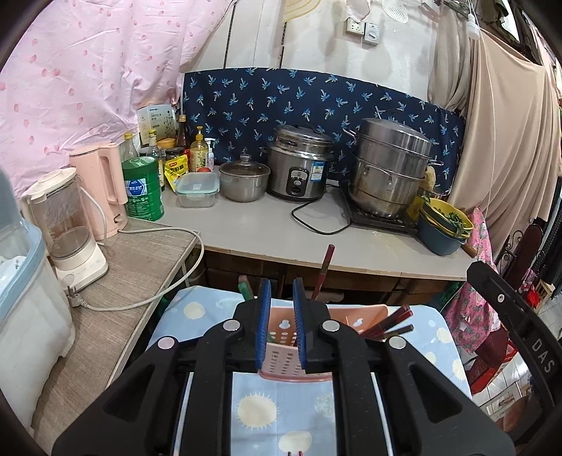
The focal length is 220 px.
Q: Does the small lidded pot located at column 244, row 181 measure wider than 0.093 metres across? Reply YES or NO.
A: YES.
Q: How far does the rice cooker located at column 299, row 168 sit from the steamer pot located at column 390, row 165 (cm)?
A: Just about 31.2 centimetres.
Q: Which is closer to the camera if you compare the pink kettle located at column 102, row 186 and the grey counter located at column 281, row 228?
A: The pink kettle is nearer the lens.
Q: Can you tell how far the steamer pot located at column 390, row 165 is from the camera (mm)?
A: That's 606 millimetres.
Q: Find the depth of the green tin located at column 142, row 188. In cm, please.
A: Somewhere near 51.0 centimetres.
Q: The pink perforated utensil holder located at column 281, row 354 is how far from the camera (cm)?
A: The pink perforated utensil holder located at column 281, row 354 sits about 24.8 centimetres away.
